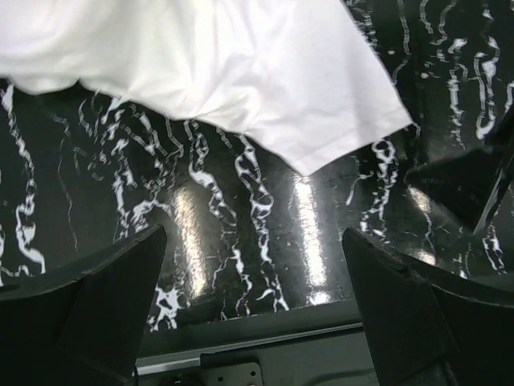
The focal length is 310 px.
Q1. Please estimate how far the white tee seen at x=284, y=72 lies ahead of the gripper tips along its pointing axis. Use a full sentence.
A1. To be level with the white tee, the gripper must still advance 0.262 m.

Q2. Give me the side offset to the white tee, measured from the fingertips. Use a full sentence.
A2. The off-center distance of the white tee from the gripper centerline is 0.031 m right.

